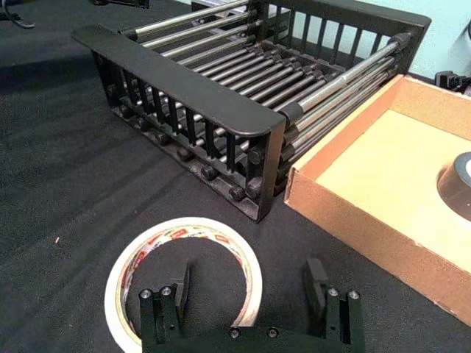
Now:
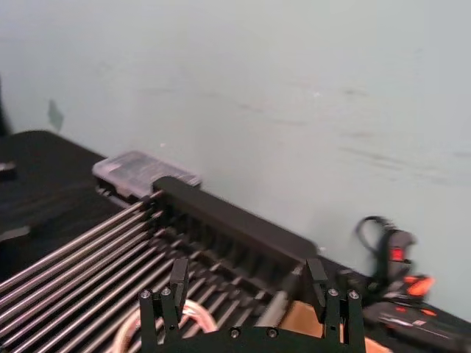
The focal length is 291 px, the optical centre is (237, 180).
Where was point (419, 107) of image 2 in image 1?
out of view
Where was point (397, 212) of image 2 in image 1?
out of view
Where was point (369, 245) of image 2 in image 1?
out of view
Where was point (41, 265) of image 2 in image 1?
[176, 22]
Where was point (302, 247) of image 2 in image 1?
[414, 18]
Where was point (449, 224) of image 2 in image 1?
out of view
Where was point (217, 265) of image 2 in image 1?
[314, 65]
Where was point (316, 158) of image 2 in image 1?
out of view
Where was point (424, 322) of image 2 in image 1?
out of view
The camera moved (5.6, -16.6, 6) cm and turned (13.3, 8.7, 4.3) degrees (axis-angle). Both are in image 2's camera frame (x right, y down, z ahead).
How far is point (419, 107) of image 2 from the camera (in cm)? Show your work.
Same point in image 1: out of view, so can't triangulate
Estimated depth ≈ 25.7 cm
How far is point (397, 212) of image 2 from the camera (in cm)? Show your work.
Same point in image 1: out of view, so can't triangulate
Estimated depth ≈ 30.9 cm
